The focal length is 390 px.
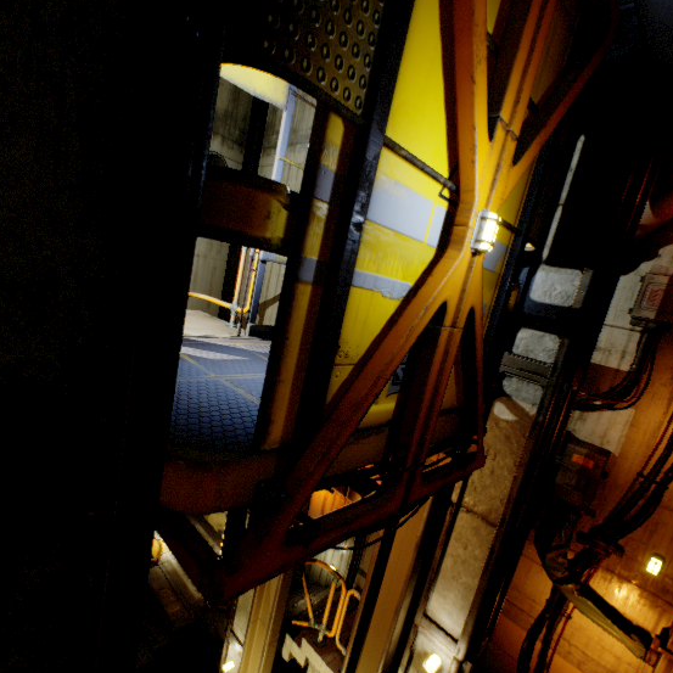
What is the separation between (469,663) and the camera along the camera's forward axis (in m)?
3.87

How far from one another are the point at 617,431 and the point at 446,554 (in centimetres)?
304

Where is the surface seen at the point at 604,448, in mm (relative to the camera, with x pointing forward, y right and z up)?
(5392, 3628, -1537)

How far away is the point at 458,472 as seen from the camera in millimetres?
2854

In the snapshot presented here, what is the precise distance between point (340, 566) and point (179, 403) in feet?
25.2

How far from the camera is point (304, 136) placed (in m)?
9.66

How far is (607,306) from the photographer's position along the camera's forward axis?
3625mm

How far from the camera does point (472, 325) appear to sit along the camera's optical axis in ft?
7.81

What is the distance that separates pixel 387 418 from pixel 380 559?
10.1ft

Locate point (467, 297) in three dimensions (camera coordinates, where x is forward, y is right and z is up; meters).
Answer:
(2.20, 0.72, 0.21)

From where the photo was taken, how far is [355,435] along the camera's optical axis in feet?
6.71

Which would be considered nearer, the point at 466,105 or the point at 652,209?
the point at 466,105

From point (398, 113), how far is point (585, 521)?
20.0 feet

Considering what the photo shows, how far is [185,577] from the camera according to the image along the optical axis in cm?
969

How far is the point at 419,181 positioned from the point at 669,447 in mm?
5180

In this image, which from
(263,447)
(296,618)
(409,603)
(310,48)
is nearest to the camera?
(310,48)

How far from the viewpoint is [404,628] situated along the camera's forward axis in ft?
14.3

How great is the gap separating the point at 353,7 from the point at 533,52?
1.17m

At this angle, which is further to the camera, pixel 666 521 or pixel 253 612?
pixel 253 612

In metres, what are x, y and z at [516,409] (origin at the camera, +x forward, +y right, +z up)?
(3.70, 1.68, -0.69)

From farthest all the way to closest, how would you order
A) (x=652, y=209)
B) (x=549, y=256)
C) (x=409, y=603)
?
(x=652, y=209), (x=409, y=603), (x=549, y=256)

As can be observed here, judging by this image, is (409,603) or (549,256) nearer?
(549,256)

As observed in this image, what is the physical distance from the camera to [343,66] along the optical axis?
1360 millimetres
